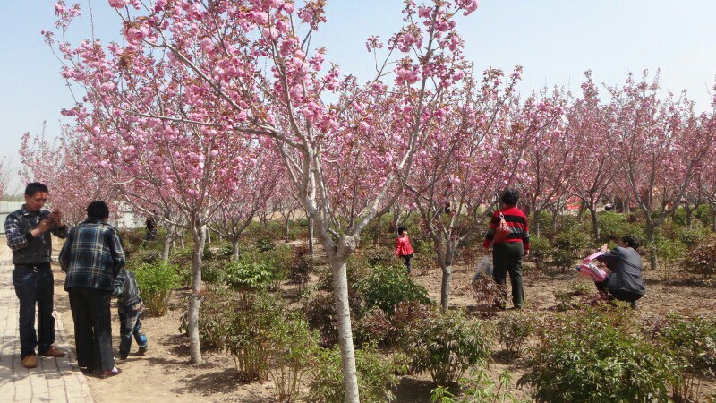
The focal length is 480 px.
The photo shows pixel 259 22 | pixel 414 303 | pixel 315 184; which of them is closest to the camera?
pixel 259 22

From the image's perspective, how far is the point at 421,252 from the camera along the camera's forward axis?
13500 millimetres

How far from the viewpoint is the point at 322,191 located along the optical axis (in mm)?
3514

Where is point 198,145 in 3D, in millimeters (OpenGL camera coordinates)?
(-1879, 658, -5668)

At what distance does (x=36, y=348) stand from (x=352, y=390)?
4.30 meters

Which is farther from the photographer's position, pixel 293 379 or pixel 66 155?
pixel 66 155

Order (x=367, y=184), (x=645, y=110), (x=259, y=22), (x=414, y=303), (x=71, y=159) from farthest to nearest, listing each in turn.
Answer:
(x=71, y=159) > (x=645, y=110) > (x=367, y=184) > (x=414, y=303) > (x=259, y=22)

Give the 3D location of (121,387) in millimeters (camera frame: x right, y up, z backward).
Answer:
(-2412, -1892, -4910)

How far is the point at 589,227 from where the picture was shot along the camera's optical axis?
16984 millimetres

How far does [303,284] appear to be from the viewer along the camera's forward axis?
10.5m

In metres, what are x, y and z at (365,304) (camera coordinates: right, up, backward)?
(0.10, -1.36, -6.34)

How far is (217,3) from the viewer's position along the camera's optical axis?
144 inches

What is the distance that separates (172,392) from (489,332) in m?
3.22

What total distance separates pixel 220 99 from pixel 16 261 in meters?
2.65

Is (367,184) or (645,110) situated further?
(645,110)

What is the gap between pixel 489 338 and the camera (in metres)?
4.73

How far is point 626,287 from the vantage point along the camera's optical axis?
21.5 ft

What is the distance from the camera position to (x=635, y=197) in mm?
10961

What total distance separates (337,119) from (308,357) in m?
2.29

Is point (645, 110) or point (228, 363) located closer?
point (228, 363)

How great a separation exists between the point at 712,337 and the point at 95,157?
6.99 meters

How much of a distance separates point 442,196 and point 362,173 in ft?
4.30

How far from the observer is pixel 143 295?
27.5ft
